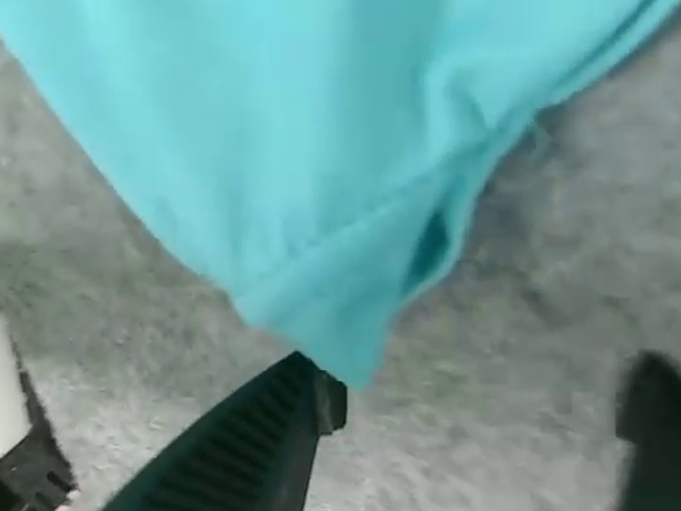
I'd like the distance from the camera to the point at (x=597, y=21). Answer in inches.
3.9
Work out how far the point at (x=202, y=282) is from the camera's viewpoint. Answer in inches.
6.5
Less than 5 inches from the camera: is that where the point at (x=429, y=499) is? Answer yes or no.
no
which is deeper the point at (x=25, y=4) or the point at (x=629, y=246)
point at (x=25, y=4)
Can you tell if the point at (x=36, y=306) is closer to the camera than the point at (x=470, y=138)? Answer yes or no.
no
